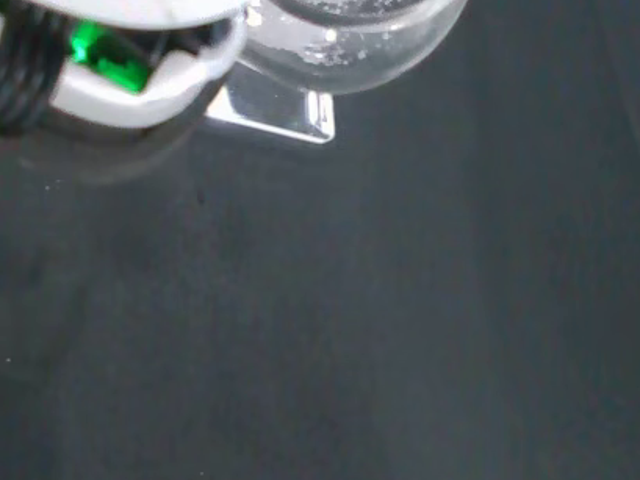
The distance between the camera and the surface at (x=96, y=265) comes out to 32 cm.
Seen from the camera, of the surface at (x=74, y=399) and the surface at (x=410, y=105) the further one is the surface at (x=410, y=105).
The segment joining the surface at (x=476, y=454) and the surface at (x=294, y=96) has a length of 18 cm.
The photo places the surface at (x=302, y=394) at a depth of 37 cm.
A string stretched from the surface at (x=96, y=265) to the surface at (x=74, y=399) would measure 5 cm.
